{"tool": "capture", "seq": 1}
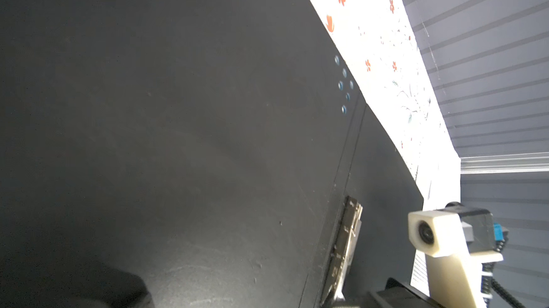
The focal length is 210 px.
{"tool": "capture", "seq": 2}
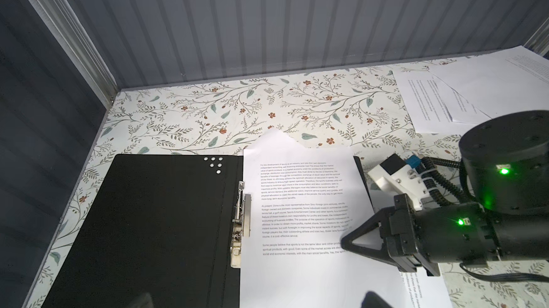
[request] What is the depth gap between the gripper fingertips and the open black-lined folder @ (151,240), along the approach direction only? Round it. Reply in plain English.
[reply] 8 inches forward.
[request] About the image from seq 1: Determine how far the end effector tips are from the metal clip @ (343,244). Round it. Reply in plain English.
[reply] 5 inches.
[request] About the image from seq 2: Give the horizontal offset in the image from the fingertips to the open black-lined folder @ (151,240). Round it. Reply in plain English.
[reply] That's 7 inches to the left.
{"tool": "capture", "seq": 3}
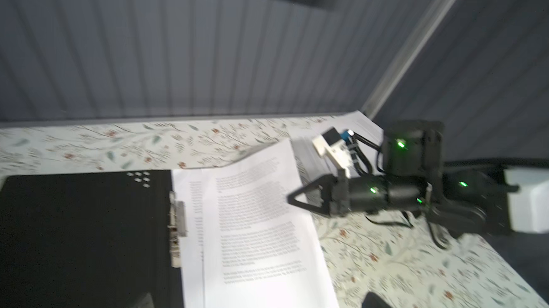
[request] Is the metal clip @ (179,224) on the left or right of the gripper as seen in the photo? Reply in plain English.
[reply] Should be left.
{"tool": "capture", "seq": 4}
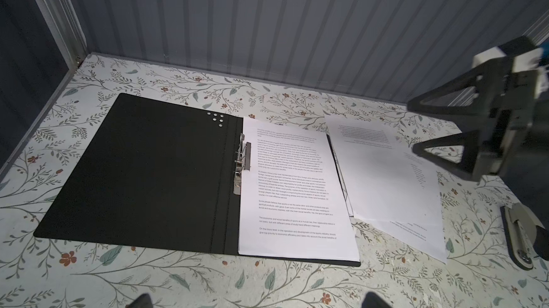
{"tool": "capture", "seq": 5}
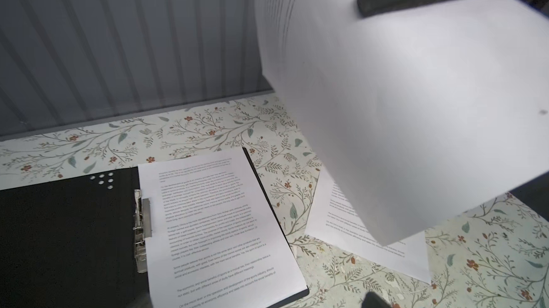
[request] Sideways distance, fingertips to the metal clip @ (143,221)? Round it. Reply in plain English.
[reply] Estimate: 7 inches to the left.
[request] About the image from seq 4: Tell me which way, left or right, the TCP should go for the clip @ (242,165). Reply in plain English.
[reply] Left, that's it.
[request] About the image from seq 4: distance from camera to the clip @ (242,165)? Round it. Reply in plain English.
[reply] Somewhere near 16 inches.
